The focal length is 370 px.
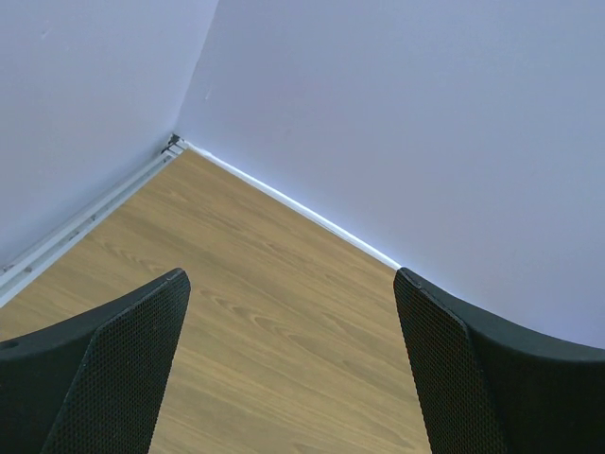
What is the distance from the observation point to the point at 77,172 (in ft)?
1.662

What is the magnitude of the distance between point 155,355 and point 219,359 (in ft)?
1.221

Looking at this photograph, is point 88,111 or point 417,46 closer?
point 88,111

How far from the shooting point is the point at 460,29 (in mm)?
592

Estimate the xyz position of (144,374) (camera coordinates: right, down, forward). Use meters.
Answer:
(-0.048, 0.042, 0.109)

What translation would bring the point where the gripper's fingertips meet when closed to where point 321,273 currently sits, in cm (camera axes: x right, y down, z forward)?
(3.8, 6.0, 54.1)

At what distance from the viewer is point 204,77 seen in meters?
0.717

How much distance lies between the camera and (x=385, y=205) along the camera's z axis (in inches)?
31.28

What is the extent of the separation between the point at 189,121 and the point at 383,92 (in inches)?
15.72

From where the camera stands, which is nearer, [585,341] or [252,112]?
[252,112]

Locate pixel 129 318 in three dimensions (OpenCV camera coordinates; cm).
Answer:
(-4.8, 2.4, 10.0)

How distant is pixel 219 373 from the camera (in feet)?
1.480

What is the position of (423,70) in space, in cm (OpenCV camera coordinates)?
(20.4, -27.8, 63.6)

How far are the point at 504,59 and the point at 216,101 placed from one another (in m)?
0.526

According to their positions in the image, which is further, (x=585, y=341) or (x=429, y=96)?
(x=585, y=341)

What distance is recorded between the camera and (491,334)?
0.266ft

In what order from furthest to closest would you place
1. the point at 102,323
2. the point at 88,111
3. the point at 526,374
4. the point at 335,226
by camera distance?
the point at 335,226 > the point at 88,111 > the point at 102,323 > the point at 526,374

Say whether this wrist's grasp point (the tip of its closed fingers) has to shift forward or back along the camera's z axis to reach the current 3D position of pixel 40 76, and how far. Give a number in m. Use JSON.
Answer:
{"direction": "forward", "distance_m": 0.196}

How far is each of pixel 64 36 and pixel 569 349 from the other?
44.5 cm

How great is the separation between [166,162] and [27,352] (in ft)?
2.289

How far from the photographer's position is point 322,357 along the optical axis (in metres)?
0.551

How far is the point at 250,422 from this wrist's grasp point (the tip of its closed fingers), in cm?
35.0

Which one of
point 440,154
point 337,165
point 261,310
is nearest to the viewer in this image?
point 261,310

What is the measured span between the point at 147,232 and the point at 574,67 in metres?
0.723

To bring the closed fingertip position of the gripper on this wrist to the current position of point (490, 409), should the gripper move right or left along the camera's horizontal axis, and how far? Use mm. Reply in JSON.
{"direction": "right", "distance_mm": 44}

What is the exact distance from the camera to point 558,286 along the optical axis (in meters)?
0.827

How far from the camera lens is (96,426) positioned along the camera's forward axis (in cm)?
8.5
